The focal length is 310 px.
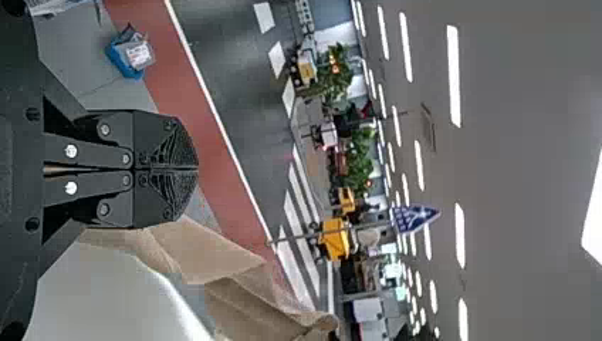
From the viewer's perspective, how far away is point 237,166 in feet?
11.001

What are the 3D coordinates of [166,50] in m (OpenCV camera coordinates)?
(-1.073, -0.949, 2.441)

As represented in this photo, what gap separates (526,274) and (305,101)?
276.85 inches

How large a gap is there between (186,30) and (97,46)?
129.9 cm

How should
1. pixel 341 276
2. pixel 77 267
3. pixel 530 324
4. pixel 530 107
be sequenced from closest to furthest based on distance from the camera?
pixel 77 267 < pixel 530 107 < pixel 530 324 < pixel 341 276

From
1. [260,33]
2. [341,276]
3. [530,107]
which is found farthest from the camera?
[341,276]

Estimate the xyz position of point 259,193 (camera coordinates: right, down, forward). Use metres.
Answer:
(-0.523, 0.308, 3.832)

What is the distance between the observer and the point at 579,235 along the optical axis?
7.871ft

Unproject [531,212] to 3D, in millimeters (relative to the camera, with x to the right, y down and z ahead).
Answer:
(2230, 419, 2945)

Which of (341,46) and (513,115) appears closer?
(513,115)

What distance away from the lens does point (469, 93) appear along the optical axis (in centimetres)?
362.9

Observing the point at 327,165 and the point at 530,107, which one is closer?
the point at 530,107

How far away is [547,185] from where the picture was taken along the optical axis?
2.625 metres

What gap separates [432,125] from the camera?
5295 millimetres

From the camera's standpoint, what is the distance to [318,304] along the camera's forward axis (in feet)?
18.675

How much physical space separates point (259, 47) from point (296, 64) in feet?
10.368

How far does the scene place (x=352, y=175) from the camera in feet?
32.919

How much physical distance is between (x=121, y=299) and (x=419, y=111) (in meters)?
6.171

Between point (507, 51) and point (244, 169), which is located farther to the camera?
point (244, 169)

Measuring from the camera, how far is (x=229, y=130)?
333.7 centimetres

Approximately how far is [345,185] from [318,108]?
2.598 meters

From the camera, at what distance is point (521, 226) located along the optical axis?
3.194 metres

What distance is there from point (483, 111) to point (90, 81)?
3.621 m
